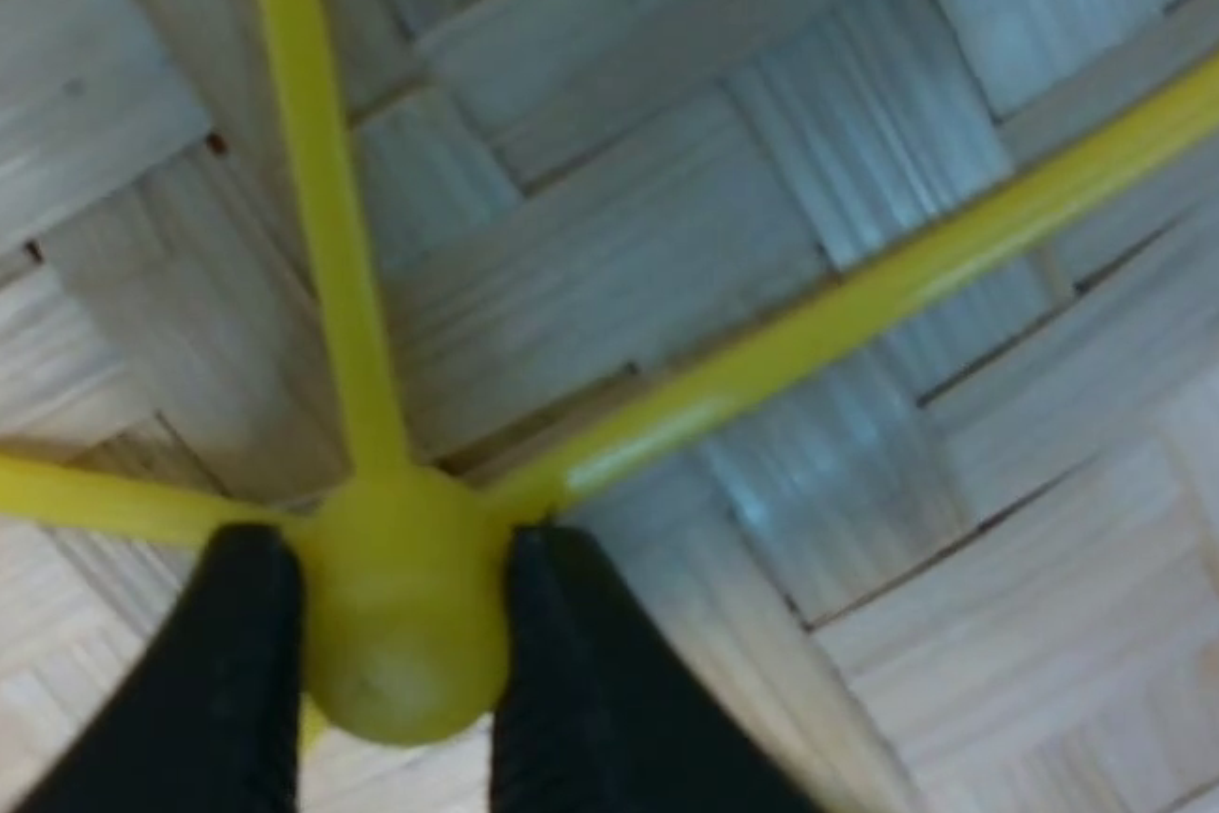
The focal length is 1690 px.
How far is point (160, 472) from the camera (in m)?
0.127
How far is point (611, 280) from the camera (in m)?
0.123
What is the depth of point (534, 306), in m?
0.124
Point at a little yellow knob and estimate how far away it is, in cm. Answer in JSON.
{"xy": [402, 543], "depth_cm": 11.5}
